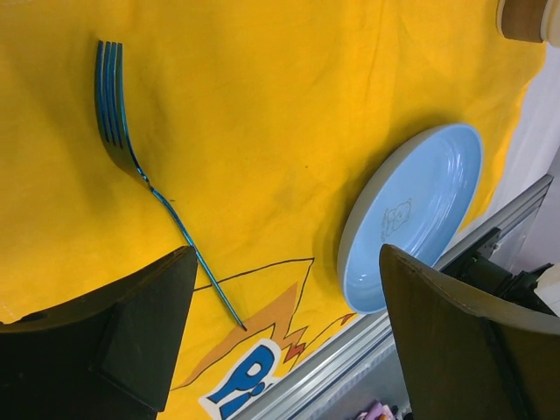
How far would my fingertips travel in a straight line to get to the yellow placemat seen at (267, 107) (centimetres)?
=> 8.5 cm
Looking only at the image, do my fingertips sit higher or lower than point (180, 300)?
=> higher
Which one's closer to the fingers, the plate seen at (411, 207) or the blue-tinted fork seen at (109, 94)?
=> the blue-tinted fork
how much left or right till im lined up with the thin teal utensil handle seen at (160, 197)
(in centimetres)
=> left 6.3 cm
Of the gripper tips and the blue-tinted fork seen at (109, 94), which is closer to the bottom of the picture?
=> the gripper tips
